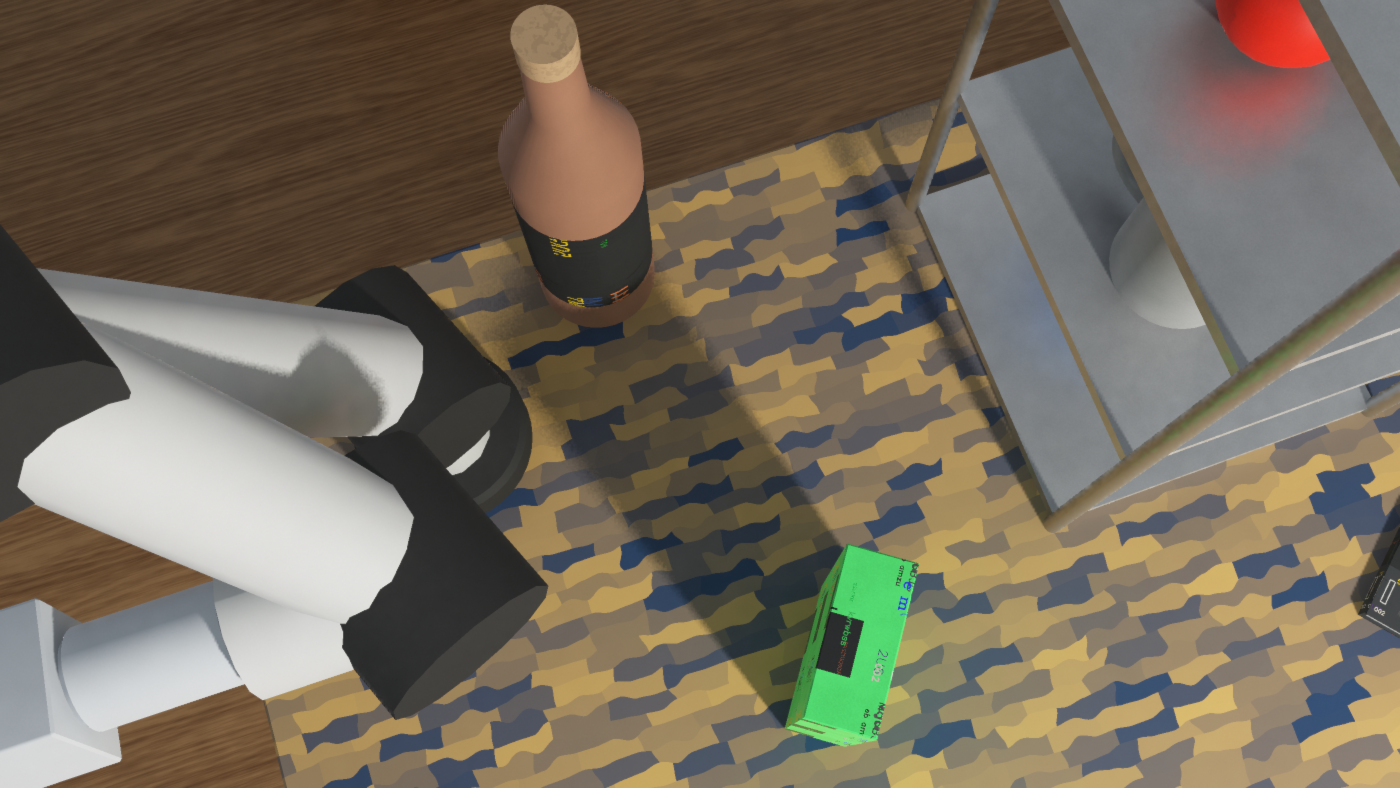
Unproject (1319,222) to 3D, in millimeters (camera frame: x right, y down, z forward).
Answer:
(257, -71, 560)

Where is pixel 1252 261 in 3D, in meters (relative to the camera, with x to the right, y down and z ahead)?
(0.227, -0.055, 0.556)

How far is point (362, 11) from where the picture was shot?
69.10 inches

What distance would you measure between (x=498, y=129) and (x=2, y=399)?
1.352 meters

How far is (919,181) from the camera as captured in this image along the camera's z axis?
0.861m

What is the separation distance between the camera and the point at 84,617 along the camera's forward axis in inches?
60.86

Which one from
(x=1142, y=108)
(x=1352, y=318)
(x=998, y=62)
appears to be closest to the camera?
(x=1352, y=318)

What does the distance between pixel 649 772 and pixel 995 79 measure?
450 mm

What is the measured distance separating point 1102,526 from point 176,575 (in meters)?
1.120

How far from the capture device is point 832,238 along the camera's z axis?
0.901 meters

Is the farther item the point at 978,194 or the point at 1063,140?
the point at 978,194

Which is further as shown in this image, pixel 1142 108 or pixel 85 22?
pixel 85 22

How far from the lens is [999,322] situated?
0.875 meters

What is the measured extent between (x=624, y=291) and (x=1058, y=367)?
0.925ft

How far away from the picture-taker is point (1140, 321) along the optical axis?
71.2cm

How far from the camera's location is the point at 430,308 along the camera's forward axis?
715 mm

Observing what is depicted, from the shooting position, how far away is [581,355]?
880 millimetres
